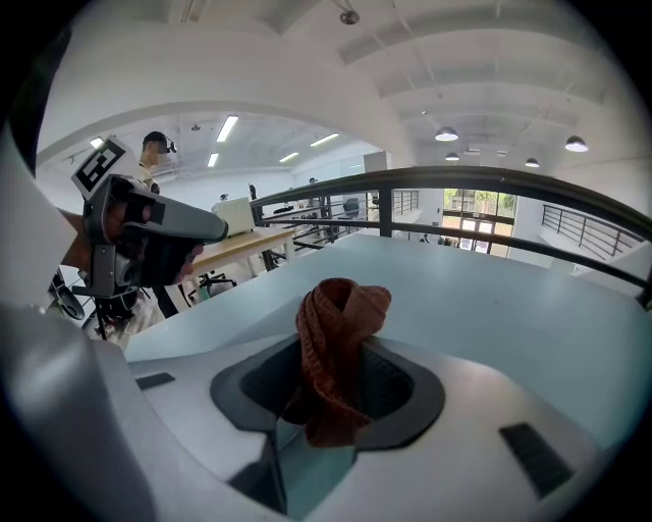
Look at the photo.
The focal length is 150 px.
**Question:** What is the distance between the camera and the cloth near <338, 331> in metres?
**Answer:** ~0.09 metres.

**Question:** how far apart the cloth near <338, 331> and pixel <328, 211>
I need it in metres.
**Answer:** ~2.57 metres.

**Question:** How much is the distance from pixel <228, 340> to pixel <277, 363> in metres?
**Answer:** ~0.17 metres.

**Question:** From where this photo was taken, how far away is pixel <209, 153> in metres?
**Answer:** ~3.58 metres.

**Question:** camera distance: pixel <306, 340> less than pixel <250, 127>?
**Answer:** Yes.

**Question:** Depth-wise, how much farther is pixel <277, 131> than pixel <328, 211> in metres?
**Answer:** ~1.15 metres.

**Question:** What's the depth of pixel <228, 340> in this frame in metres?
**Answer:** ~0.19 metres.

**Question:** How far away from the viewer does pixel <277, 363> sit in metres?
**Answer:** ~0.08 metres.

